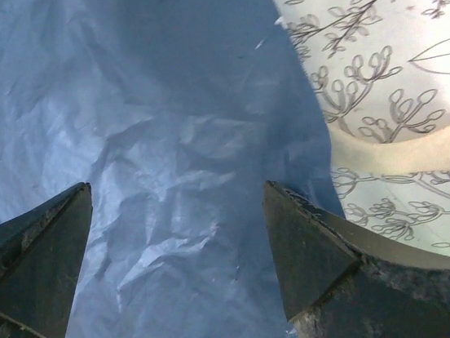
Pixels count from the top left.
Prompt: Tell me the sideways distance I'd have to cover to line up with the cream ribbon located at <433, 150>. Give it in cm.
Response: Seen from the wrist camera, the cream ribbon located at <433, 150> is offset from the fingertips by 9.9 centimetres to the right.

